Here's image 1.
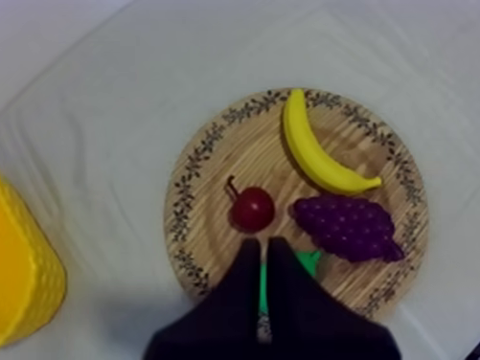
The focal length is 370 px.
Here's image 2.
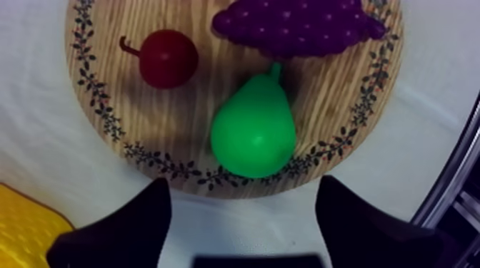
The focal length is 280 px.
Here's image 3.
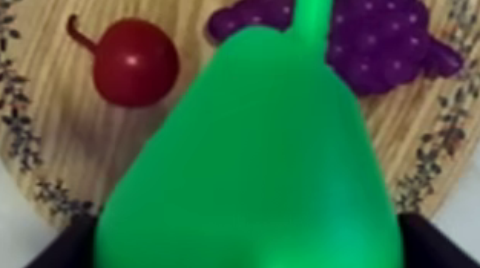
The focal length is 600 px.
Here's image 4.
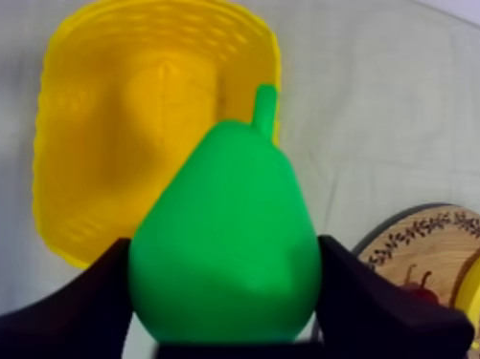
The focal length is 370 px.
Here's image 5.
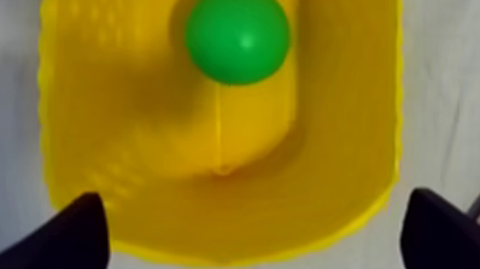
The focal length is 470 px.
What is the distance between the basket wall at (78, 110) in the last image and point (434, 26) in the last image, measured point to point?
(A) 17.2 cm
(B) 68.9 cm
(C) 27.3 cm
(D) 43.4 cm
C
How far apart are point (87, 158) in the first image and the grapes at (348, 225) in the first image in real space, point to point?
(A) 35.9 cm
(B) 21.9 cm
A
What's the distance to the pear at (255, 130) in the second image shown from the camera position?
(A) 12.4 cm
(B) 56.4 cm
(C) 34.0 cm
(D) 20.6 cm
D
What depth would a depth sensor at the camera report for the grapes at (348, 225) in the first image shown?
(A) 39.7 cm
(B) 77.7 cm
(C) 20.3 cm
A
